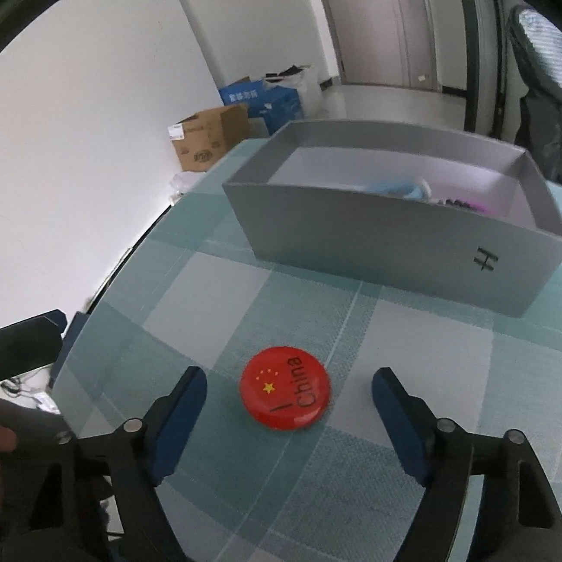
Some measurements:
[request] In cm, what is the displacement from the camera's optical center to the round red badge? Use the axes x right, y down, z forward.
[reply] (-0.2, 4.3, 11.7)
